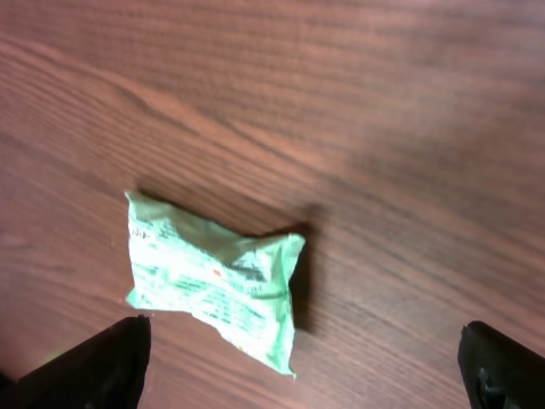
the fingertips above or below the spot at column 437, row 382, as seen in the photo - Above.
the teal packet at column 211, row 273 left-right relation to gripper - Left.
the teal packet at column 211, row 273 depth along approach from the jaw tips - 10 centimetres.
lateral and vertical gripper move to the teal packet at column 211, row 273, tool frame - 5 centimetres to the left, 5 centimetres down.
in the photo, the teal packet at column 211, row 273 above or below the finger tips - Above.
